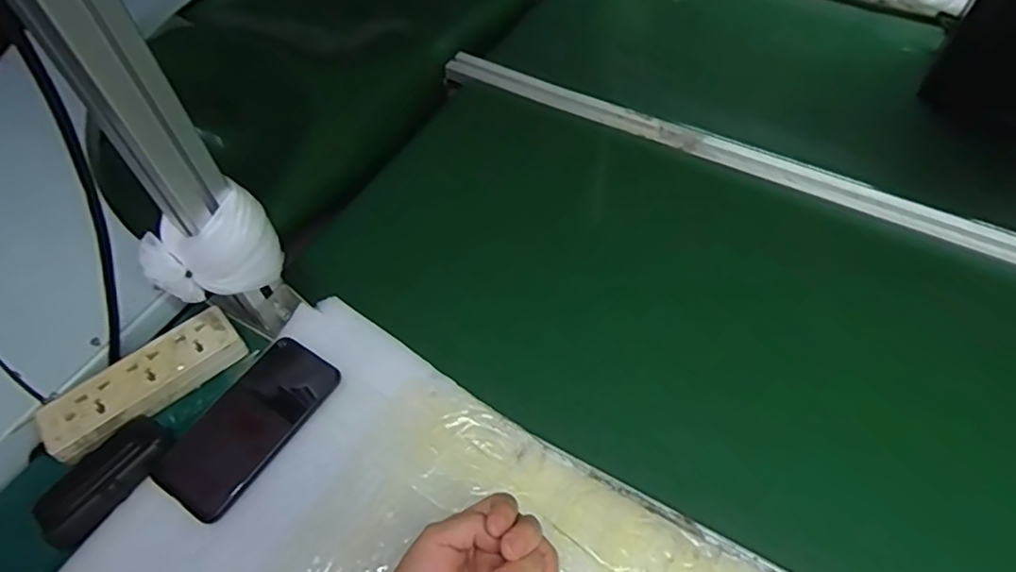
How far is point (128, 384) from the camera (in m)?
0.535
